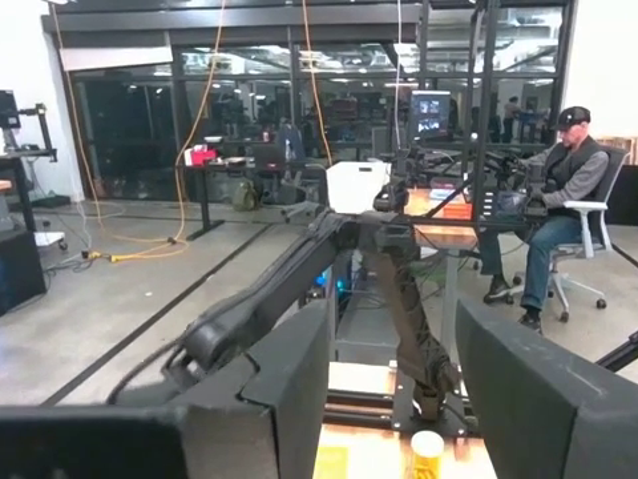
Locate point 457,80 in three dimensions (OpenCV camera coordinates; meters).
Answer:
(1.193, -1.363, 3.596)

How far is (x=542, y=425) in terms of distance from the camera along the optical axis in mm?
63

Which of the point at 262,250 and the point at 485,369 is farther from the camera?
the point at 262,250

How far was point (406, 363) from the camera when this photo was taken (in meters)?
0.709

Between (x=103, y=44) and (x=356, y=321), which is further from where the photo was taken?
(x=103, y=44)

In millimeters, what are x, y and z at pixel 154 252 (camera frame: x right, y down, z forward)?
(-1705, 133, 4674)

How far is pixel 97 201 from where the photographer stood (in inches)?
228.61

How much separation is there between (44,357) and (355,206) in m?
2.121

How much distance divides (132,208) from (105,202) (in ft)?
1.061

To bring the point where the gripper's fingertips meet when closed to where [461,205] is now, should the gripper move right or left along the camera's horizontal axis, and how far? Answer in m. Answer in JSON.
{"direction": "right", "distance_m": 0.725}

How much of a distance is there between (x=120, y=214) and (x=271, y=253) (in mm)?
2628

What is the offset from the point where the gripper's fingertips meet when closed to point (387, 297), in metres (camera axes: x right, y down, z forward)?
(0.083, 0.066, 0.529)

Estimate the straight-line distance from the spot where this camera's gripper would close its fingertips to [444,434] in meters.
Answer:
0.705

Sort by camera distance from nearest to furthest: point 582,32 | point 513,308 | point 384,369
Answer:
point 384,369 → point 513,308 → point 582,32

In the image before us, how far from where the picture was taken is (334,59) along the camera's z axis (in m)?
4.756

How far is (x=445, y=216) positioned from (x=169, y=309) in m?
2.283

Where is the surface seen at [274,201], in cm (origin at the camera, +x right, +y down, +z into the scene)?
(-61.7, -53.8, 622.9)

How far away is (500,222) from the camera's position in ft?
7.190

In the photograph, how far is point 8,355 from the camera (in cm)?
280.6

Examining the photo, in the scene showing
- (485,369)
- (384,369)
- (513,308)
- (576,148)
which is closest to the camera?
(485,369)

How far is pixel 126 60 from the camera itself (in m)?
5.189

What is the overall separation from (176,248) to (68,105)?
2.302 m

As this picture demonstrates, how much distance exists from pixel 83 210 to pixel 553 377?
655.1 cm

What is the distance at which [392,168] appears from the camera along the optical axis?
2426mm

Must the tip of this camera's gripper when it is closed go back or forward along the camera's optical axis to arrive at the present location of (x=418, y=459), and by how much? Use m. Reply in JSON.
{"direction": "forward", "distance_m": 0.512}

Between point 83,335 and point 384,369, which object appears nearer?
point 384,369

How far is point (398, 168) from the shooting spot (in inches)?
93.14
